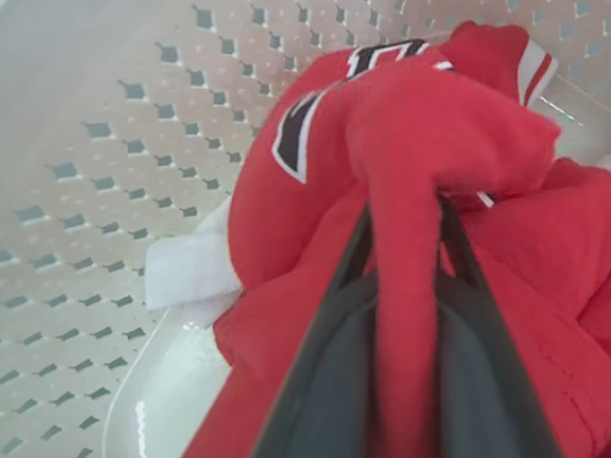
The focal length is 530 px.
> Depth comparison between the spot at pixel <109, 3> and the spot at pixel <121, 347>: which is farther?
spot at pixel <121, 347>
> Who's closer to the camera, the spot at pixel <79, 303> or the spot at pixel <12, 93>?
spot at pixel <12, 93>
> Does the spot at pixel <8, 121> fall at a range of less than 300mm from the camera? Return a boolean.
true
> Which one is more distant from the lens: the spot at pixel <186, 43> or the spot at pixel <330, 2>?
spot at pixel <330, 2>
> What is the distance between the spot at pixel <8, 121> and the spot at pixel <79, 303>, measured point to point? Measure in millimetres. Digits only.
74
